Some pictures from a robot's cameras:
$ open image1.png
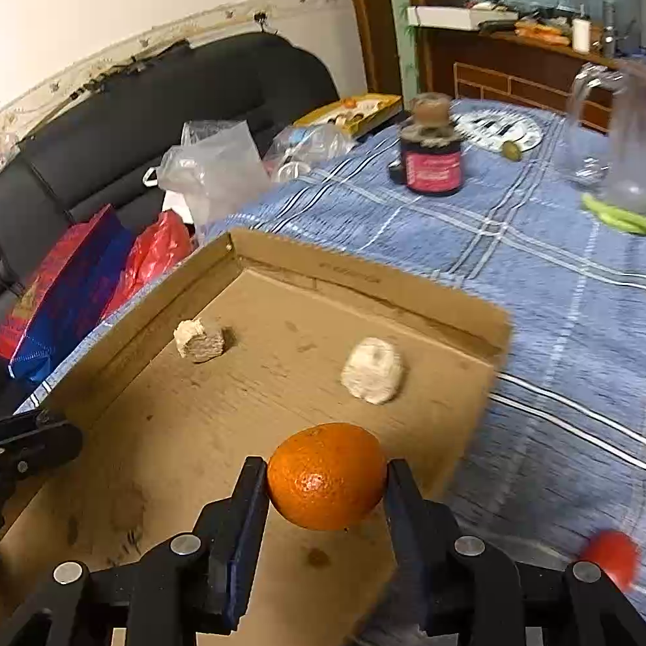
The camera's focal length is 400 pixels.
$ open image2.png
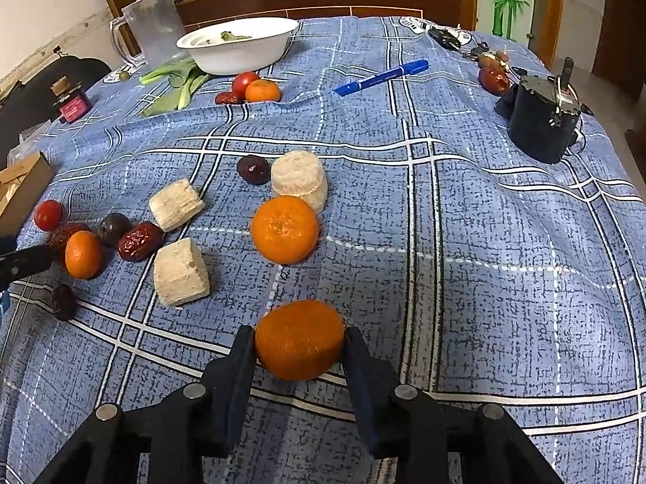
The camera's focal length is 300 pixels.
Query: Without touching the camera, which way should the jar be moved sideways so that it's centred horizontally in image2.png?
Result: Right.
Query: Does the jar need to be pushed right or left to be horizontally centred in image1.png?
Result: Left.
